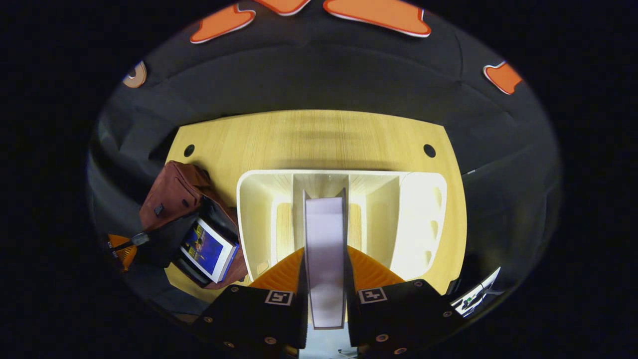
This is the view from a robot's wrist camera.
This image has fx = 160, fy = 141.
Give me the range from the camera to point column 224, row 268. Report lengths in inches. 11.6
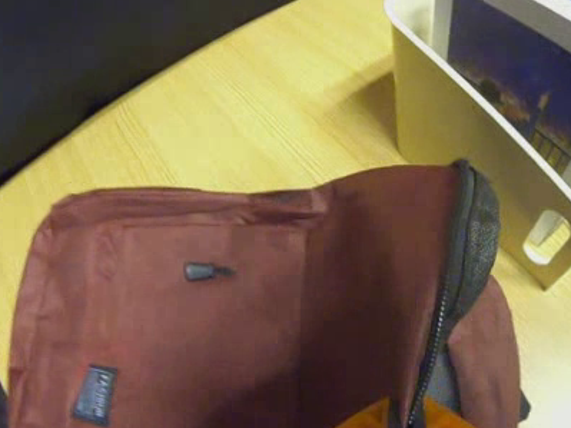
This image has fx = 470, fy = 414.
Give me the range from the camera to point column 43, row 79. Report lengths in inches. 17.8
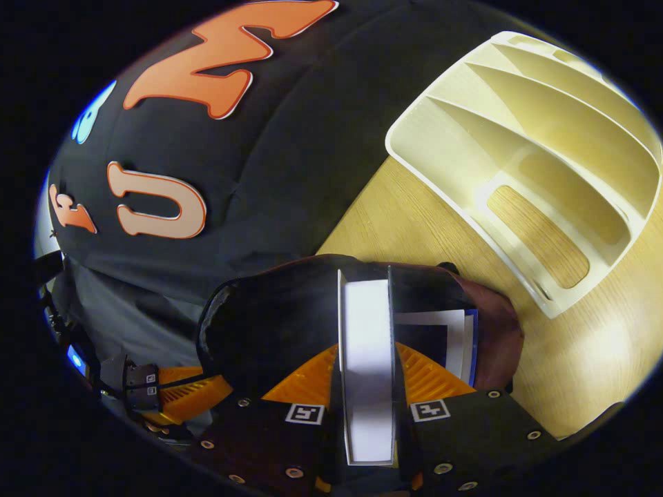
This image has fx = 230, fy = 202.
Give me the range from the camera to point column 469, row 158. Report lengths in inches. 8.6
